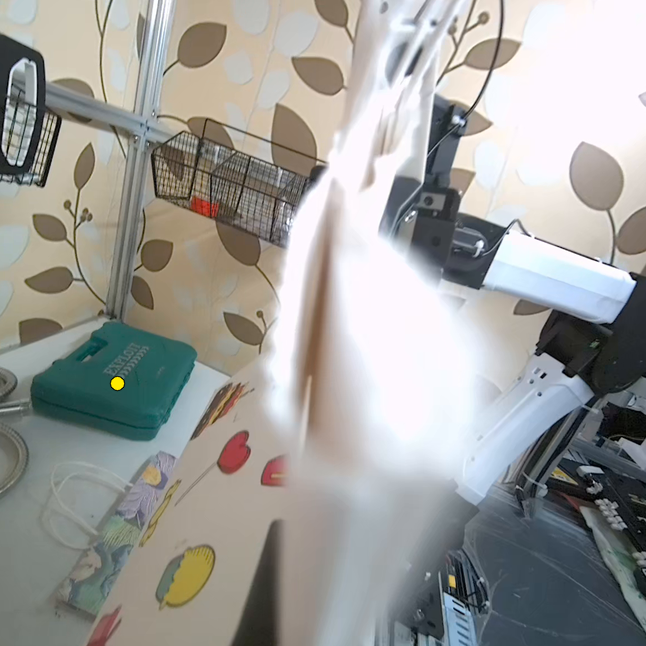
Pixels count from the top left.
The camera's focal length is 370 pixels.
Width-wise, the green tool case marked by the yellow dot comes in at 197 millimetres.
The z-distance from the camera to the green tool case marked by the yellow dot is 590 millimetres.
